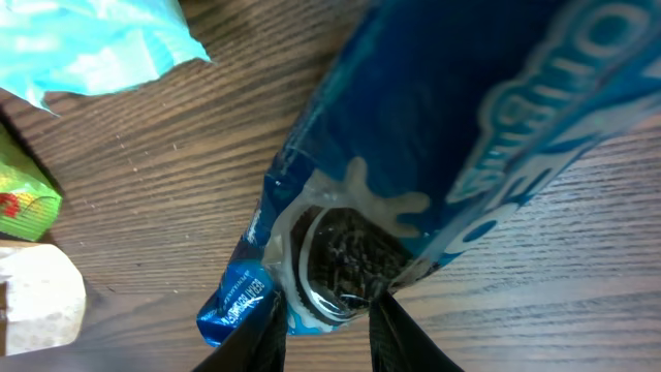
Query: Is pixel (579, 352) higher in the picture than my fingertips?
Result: No.
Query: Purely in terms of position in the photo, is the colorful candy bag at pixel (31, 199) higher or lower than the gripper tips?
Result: The colorful candy bag at pixel (31, 199) is higher in the photo.
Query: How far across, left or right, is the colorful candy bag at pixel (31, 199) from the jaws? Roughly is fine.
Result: It's 5 in to the left.
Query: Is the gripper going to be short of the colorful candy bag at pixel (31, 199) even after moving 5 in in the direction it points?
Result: no
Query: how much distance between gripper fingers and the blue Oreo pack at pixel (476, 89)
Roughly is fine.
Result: Approximately 3 in.
